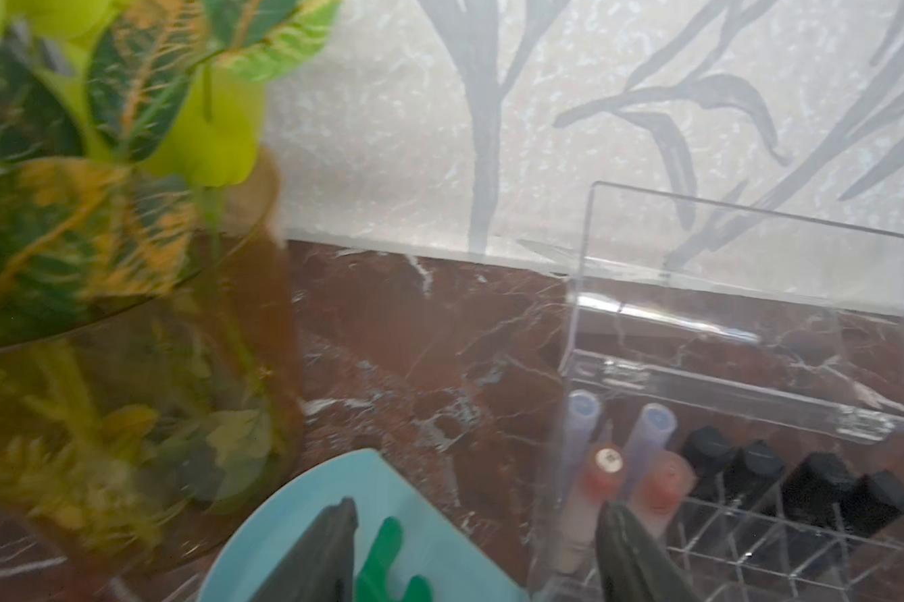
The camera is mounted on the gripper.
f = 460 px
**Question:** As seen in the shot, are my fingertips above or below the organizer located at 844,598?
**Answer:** above

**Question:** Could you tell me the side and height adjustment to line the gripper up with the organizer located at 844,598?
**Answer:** 207 mm right, 179 mm down

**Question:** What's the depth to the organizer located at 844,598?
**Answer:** 252 mm

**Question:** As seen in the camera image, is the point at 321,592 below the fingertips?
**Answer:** yes

